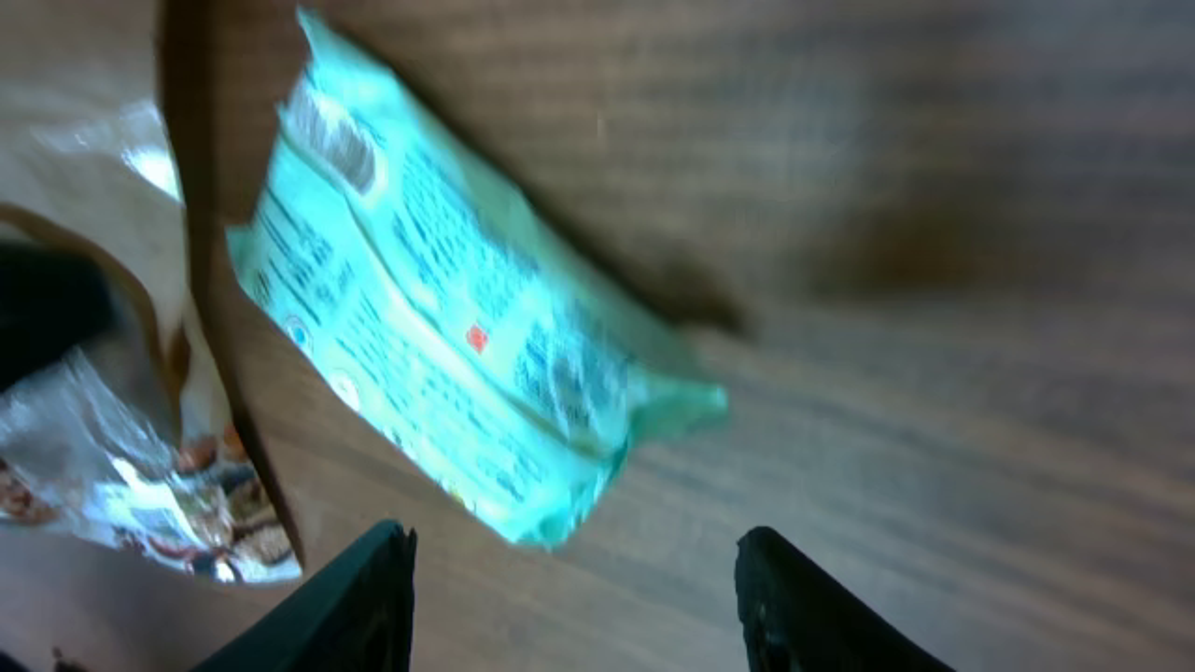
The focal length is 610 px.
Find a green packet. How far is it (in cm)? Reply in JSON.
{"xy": [467, 333], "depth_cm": 13.0}
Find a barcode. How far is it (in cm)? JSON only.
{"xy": [325, 127], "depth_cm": 13.5}
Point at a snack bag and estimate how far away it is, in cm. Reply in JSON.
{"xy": [126, 467], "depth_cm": 19.5}
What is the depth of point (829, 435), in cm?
13.0
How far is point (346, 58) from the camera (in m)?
0.134
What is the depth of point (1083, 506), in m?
0.114
